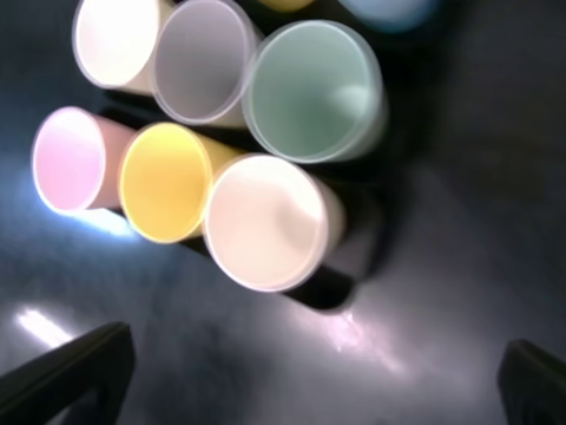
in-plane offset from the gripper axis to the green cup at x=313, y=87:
left: 0.6 centimetres, then up: 3.2 centimetres
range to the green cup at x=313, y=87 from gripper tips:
16.9 centimetres
